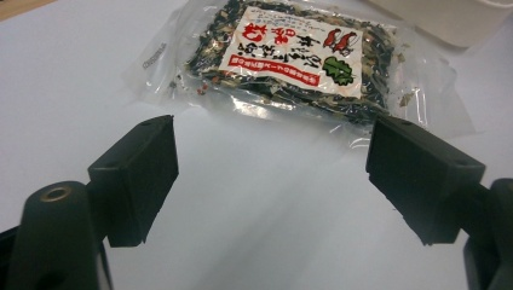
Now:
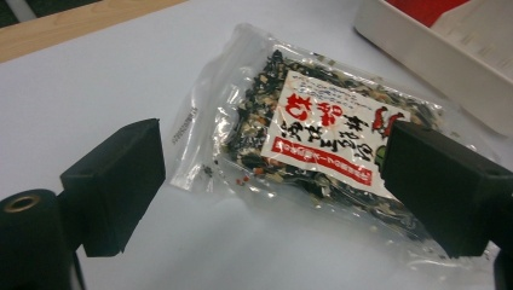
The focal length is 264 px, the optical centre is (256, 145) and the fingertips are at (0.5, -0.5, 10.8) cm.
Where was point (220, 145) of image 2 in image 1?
[183, 64]
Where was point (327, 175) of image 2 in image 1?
[276, 79]
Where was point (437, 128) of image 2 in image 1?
[389, 43]
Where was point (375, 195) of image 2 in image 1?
[321, 92]
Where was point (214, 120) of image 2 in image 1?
[179, 47]
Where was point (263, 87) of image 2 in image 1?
[223, 20]
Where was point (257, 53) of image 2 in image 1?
out of view
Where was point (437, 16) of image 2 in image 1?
out of view
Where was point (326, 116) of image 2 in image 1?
[279, 37]
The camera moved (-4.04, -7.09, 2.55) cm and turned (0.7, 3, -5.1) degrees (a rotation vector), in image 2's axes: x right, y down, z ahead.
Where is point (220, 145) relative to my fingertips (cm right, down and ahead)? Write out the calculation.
Same point in image 1: (183, 64)
Lens distortion: small
With the camera's turn undone = (183, 64) rotated by (-0.7, -3, 5.1) degrees = (176, 59)
Disparity in y = 59 - 145 = -86 px
Pixels from centre = 59 - 145 = -86 px
Depth = (focal length × move down - pixels from centre × move ahead) / disparity = (264 × (-7.09) - (-86) × 2.55) / (-86) = (-1871.76 - (-219.3)) / (-86) = -1652.46 / (-86) = 19.2 cm
Right of the camera = (x - centre x) × depth / focal length = (220 - 256) × 19.2 / 264 = -2.6 cm
Down from the camera = (y - centre y) × depth / focal length = (145 - 145) × 19.2 / 264 = 0.0 cm
From the fingertips = (right, down, depth) - fingertips = (-2.6, 0.0, 19.2) - (0.5, -0.5, 10.8) = (-3.1, 0.5, 8.4) cm
Between the fingers? no
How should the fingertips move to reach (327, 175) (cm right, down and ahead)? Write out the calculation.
Same point in image 1: (276, 79)
Lens distortion: small
With the camera's turn undone = (276, 79) rotated by (-0.7, -3, 5.1) degrees = (268, 84)
Disparity in y = 84 - 175 = -91 px
Pixels from centre = 84 - 145 = -61 px
Depth = (focal length × move down - pixels from centre × move ahead) / disparity = (264 × (-7.09) - (-61) × 2.55) / (-91) = (-1871.76 - (-155.55)) / (-91) = -1716.21 / (-91) = 18.9 cm
Right of the camera = (x - centre x) × depth / focal length = (327 - 256) × 18.9 / 264 = 5.1 cm
Down from the camera = (y - centre y) × depth / focal length = (175 - 145) × 18.9 / 264 = 2.1 cm
From the fingertips = (right, down, depth) - fingertips = (5.1, 2.1, 18.9) - (0.5, -0.5, 10.8) = (4.6, 2.6, 8.1) cm
Between the fingers? no
